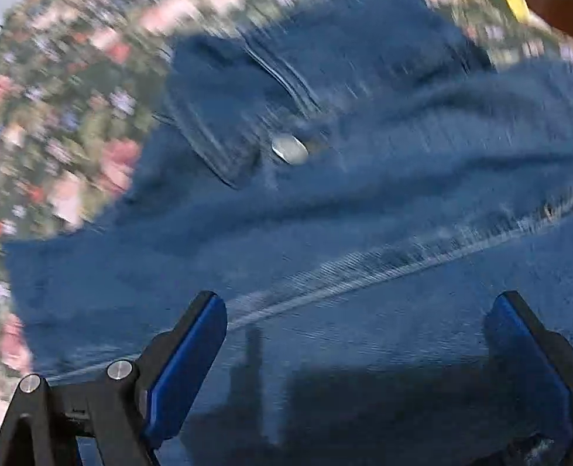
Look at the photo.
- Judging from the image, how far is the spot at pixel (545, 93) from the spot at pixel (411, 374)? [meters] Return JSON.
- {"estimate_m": 0.177}
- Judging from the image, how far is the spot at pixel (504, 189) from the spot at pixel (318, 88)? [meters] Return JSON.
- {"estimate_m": 0.123}
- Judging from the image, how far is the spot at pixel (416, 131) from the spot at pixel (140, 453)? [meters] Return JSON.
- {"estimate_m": 0.192}
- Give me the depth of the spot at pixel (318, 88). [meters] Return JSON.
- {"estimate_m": 0.204}
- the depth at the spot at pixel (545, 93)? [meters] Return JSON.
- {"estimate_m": 0.161}
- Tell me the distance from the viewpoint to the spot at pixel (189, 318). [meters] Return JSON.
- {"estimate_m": 0.102}
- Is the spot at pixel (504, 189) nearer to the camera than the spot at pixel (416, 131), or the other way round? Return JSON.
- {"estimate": "spot at pixel (504, 189)"}
